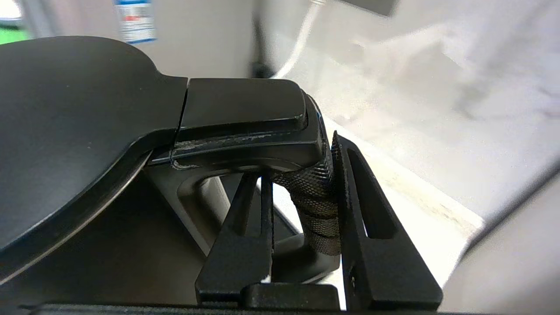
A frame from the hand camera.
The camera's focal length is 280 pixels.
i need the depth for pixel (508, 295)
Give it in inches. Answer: approx. 18.1 inches
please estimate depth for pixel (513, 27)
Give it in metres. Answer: approx. 0.320 metres
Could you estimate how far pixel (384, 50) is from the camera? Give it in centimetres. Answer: approx. 43.6 centimetres
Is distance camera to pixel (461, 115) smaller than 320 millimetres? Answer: nope
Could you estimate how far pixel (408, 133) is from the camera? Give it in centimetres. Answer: approx. 47.6 centimetres
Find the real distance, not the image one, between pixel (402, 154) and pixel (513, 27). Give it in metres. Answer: approx. 0.236 metres
